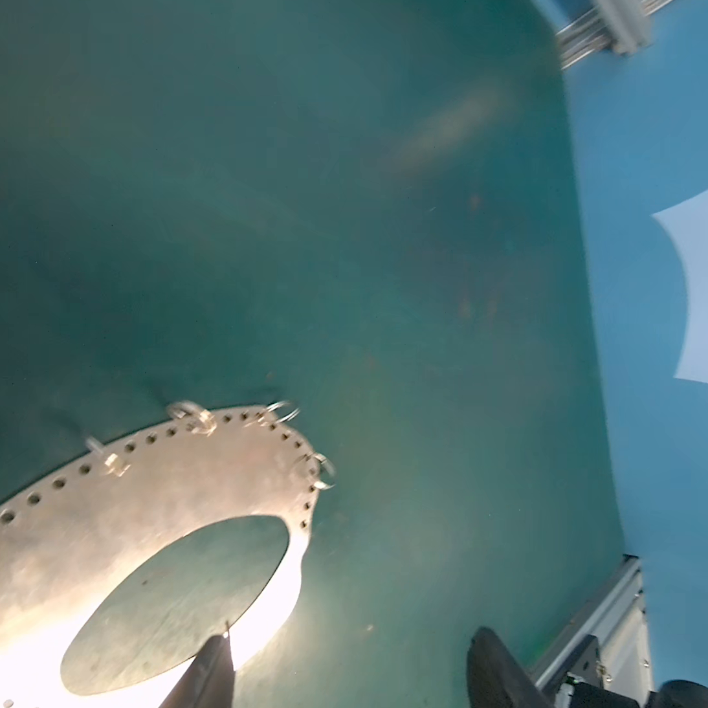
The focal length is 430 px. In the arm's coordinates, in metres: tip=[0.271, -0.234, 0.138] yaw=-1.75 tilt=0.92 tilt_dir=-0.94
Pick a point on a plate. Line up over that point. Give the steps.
Plate: pixel (142, 508)
Going straight down, the gripper lands at: (143, 561)
Gap right in the picture ≈ -0.002 m
Gap up in the picture ≈ 0.021 m
Picture right, in the arm's axes = (cos(yaw), sin(yaw)) = (cos(-1.75), sin(-1.75)) = (-0.178, -0.984)
Picture up, in the arm's axes = (-sin(yaw), cos(yaw)) = (0.984, -0.178)
Move = gap right * picture right + gap up * picture up = -0.002 * (-0.178, -0.984) + 0.021 * (0.984, -0.178) = (0.021, -0.002) m
New position = tip + move = (0.271, -0.234) + (0.021, -0.002) = (0.292, -0.236) m
Distance to move = sqrt(0.021^2 + (-0.002)^2) = 0.021 m
Lined up before the move (within 0.02 m)? 0.021 >= 0.02, so no
